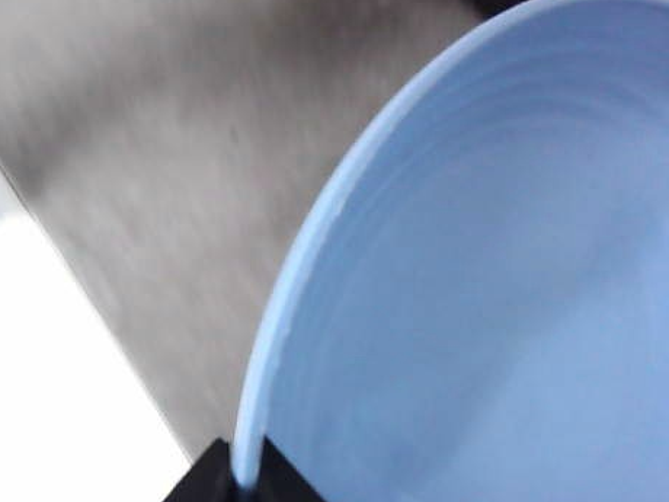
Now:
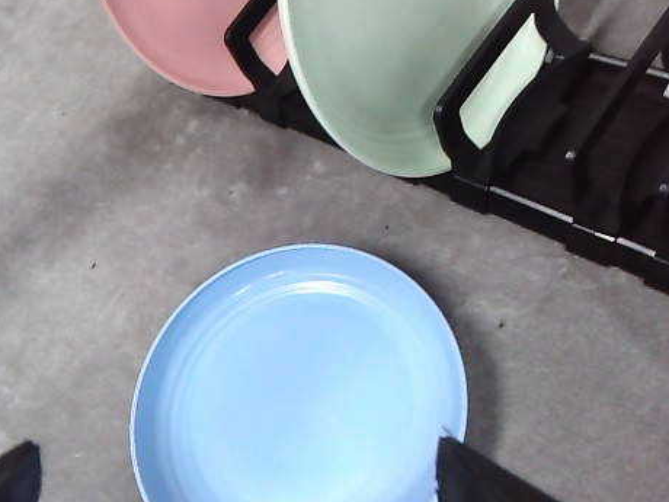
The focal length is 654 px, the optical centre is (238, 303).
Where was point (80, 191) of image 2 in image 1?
[232, 39]
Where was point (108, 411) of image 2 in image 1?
[227, 304]
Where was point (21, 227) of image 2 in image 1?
[155, 64]
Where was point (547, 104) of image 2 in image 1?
out of view
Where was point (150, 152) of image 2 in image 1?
[324, 12]
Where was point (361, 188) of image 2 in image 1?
hidden
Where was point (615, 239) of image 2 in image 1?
out of view
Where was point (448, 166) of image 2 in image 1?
out of view
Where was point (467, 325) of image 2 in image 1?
hidden
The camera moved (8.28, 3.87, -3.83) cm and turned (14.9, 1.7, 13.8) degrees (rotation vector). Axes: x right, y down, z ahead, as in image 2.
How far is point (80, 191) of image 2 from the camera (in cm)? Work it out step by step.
In image 1: (232, 39)
Lens distortion: small
With the camera's turn undone = (232, 39) rotated by (-14.9, -1.7, -13.8) degrees = (174, 230)
Disparity in x = 174 − 80 = 94 px
Pixels from centre = 174 − 238 = -64 px
Depth = (focal length × move right − pixels from centre × move ahead) / disparity = (654 × 8.28 − (-64) × (-3.83)) / 94 = (5415.12 − 245.12) / 94 = 5170 / 94 = 55.0 cm
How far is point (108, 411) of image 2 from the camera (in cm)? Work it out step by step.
In image 1: (227, 304)
Lens distortion: small
With the camera's turn undone = (227, 304) rotated by (-14.9, -1.7, -13.8) degrees = (228, 482)
Disparity in x = 228 − 108 = 120 px
Pixels from centre = 228 − 238 = -10 px
Depth = (focal length × move right − pixels from centre × move ahead) / disparity = (654 × 8.28 − (-10) × (-3.83)) / 120 = (5415.12 − 38.3) / 120 = 5376.82 / 120 = 44.8 cm
